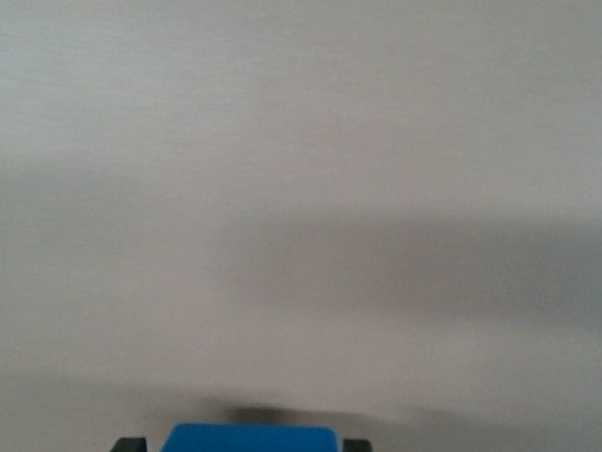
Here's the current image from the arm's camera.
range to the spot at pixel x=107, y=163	206 millimetres
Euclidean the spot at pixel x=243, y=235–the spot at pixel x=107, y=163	52 millimetres
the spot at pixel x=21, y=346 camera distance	216 millimetres
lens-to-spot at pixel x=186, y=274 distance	209 millimetres
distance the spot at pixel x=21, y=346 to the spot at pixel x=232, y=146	107 millimetres
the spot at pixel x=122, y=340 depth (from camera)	213 millimetres
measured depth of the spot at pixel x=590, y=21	191 millimetres
